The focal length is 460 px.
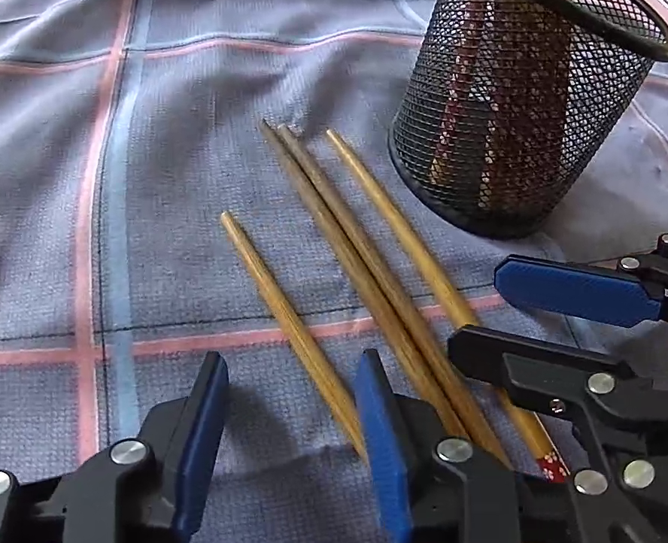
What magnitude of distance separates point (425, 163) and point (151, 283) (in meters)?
0.106

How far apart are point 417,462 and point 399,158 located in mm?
132

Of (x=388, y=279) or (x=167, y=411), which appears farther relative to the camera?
(x=388, y=279)

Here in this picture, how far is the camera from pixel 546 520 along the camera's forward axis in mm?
66

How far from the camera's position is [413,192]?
0.584 ft

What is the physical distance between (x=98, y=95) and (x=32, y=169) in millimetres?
48

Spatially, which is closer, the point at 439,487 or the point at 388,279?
the point at 439,487

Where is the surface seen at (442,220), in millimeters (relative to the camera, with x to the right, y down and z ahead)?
(42, -19, 174)

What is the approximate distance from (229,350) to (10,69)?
0.179 meters

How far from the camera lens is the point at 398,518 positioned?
0.070m

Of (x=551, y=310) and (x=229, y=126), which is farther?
(x=229, y=126)

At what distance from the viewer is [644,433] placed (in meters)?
0.085

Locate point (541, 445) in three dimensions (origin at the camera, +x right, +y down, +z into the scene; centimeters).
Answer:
(6.7, 5.5, 13.0)

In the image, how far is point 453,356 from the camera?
13.3cm

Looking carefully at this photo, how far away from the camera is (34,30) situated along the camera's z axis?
184 millimetres

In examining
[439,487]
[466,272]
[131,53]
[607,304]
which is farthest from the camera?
[131,53]

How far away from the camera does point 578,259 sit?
0.576 feet

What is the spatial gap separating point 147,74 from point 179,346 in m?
0.131

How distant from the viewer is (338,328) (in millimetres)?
142

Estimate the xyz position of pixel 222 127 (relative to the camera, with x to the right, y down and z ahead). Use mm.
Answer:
(-44, -58, 175)

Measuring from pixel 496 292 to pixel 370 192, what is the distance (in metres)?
0.059

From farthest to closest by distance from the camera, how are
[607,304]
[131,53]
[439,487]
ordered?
[131,53], [607,304], [439,487]

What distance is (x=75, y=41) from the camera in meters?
0.190
